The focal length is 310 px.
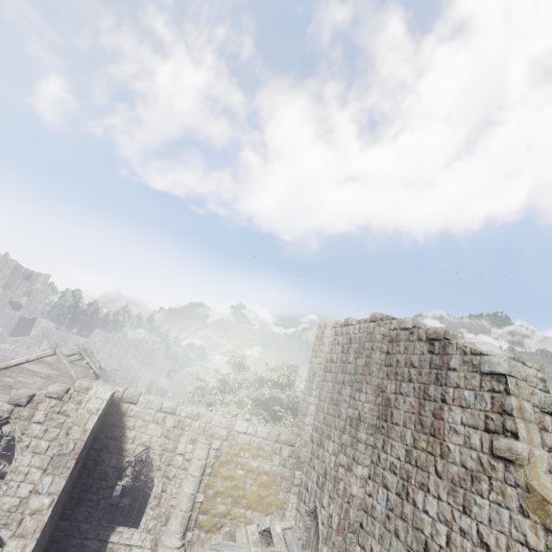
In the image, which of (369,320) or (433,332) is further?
(369,320)

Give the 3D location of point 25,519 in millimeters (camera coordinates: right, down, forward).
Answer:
(-7259, 7124, 9447)

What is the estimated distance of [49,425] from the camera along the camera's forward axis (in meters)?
12.7

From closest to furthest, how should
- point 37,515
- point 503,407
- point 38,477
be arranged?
point 503,407
point 37,515
point 38,477

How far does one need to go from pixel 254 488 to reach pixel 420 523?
27.3 feet

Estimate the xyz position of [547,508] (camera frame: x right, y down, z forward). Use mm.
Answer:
(5311, 4547, 5978)

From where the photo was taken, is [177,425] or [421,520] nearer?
[421,520]

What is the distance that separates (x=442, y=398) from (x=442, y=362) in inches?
42.3

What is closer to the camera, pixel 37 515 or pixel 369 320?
pixel 37 515

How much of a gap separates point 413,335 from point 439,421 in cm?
302

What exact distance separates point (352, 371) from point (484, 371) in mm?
6418

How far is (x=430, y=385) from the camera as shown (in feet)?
31.7

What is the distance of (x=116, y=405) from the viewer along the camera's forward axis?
1333 cm

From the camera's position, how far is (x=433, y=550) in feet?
25.8

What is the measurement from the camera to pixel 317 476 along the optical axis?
13.8 metres

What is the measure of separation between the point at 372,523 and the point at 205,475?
7.25 meters

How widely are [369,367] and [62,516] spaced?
1281cm

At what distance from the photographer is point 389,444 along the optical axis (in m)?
10.4

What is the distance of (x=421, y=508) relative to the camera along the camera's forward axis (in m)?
8.54

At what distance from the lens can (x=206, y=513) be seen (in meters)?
13.7

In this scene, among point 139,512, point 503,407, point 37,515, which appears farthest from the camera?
point 139,512

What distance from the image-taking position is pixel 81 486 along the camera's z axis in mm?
12400

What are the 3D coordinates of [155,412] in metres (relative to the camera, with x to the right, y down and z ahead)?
(-5.27, 6.03, 13.90)
